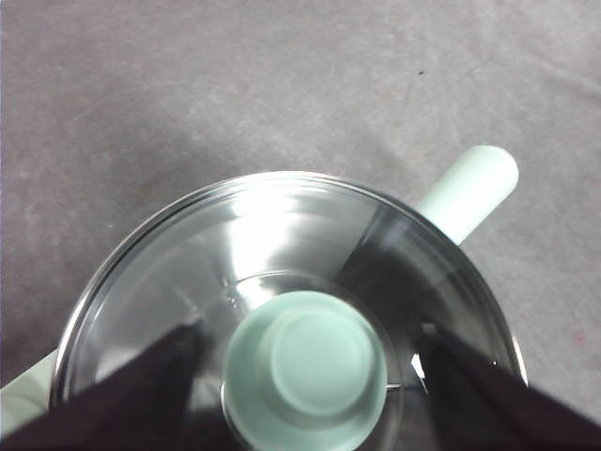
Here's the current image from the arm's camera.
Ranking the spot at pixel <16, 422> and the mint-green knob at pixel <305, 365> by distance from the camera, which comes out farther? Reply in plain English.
From the camera's viewpoint, the farther of the spot at pixel <16, 422> and the mint-green knob at pixel <305, 365> is the spot at pixel <16, 422>.
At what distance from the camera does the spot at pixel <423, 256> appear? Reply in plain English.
Judging by eye, the spot at pixel <423, 256> is 6.7 in from the camera.
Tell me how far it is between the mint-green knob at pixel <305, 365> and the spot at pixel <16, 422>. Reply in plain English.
A straight line from the mint-green knob at pixel <305, 365> to the spot at pixel <16, 422> would be 5.9 in long.
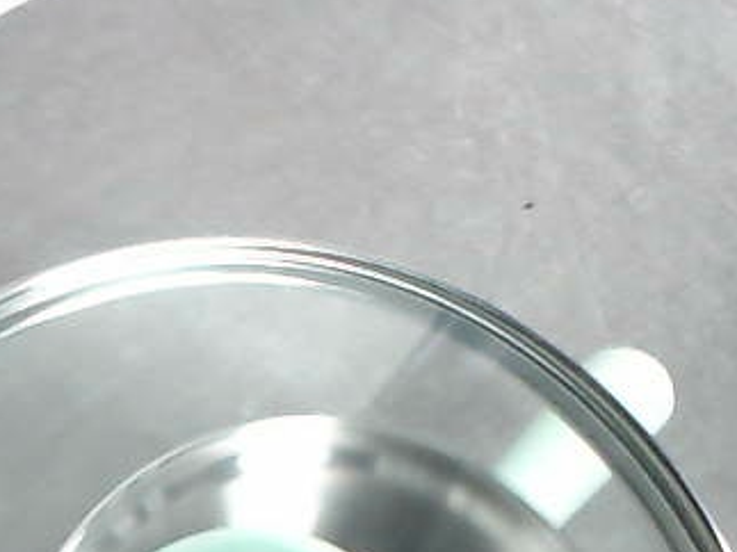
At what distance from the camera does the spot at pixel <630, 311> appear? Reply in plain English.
Judging by eye, the spot at pixel <630, 311> is 20.3 in from the camera.
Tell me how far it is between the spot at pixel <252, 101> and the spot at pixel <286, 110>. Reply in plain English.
A straight line from the spot at pixel <252, 101> to the spot at pixel <286, 110> would be 0.8 in long.
